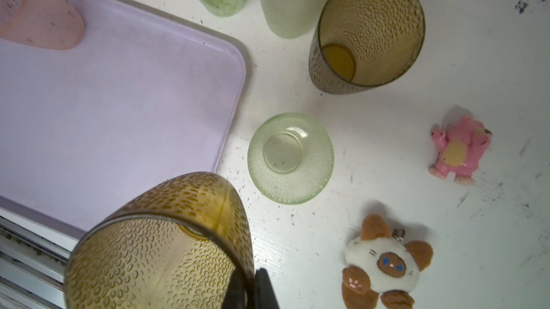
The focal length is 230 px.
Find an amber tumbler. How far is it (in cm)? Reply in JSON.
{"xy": [150, 269], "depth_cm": 12.3}
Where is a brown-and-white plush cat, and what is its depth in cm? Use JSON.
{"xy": [383, 270], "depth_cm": 23.6}
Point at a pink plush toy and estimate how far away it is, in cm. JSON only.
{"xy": [462, 145], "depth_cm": 23.5}
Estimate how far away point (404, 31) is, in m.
0.182
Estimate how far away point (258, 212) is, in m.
0.277
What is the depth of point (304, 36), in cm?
26.4
